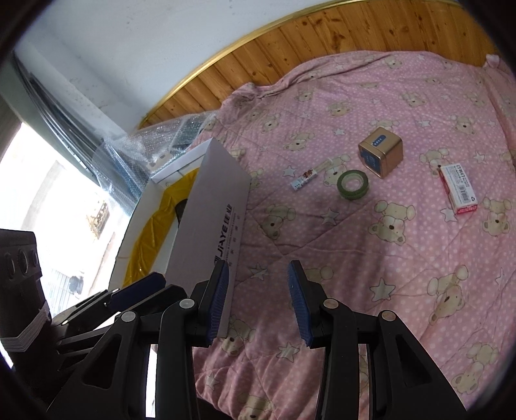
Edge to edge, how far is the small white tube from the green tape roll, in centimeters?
4.1
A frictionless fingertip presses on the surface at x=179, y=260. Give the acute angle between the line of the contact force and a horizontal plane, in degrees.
1
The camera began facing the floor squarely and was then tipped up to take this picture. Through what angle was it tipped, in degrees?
48
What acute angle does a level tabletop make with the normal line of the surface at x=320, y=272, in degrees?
90
